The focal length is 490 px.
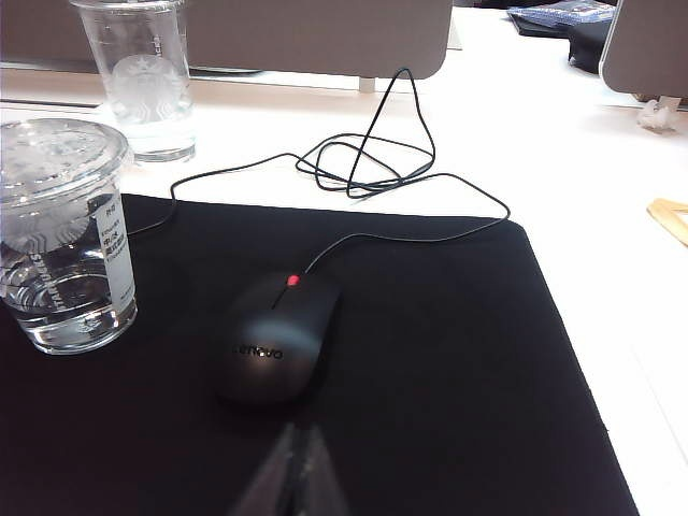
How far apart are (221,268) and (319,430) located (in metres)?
0.147

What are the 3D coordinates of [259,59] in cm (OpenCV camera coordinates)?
(-12.1, -26.4, 65.7)

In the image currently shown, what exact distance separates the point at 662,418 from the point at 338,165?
1.119ft

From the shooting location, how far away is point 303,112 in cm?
60.7

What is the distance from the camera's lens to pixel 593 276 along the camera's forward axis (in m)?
0.349

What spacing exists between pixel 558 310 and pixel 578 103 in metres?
0.452

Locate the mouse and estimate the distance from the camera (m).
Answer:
[269, 344], 0.246 m

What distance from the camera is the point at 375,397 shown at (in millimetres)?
253

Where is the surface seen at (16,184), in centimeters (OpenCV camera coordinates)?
(-14.5, -3.1, 21.3)

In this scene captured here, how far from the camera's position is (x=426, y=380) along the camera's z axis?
26.3 cm

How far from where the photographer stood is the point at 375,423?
0.241m

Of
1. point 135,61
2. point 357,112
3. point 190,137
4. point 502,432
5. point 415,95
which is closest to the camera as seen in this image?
point 502,432

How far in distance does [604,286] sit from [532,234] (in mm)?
72

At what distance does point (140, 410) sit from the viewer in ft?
0.797

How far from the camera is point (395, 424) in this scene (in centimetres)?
24.0

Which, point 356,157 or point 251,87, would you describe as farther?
point 251,87

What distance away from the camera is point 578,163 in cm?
50.5

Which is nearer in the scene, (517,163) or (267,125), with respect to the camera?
(517,163)
